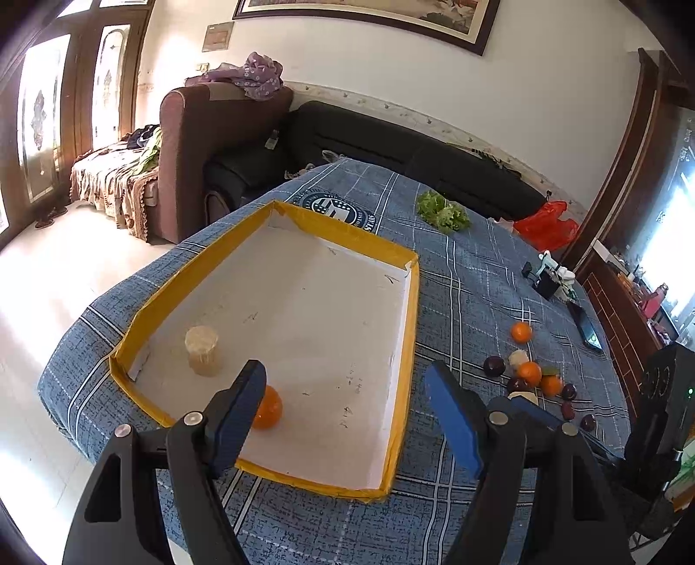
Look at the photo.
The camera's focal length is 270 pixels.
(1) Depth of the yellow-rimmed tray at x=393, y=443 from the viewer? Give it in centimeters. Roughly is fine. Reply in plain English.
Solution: In camera coordinates, the yellow-rimmed tray at x=393, y=443 has a depth of 17 centimeters.
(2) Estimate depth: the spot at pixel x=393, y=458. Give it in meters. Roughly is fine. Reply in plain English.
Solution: The z-distance from the camera to the spot at pixel x=393, y=458 is 0.16 meters.
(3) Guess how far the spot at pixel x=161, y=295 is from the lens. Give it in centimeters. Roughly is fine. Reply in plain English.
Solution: The camera sees the spot at pixel x=161, y=295 at a depth of 20 centimeters.
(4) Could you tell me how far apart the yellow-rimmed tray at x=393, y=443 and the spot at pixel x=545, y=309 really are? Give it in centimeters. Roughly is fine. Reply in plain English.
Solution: Going straight from the yellow-rimmed tray at x=393, y=443 to the spot at pixel x=545, y=309 covers 46 centimeters.
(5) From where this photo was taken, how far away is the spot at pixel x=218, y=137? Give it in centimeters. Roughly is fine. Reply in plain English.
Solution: The distance between the lens and the spot at pixel x=218, y=137 is 109 centimeters.
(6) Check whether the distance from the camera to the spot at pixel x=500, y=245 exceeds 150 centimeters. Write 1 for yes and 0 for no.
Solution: 0
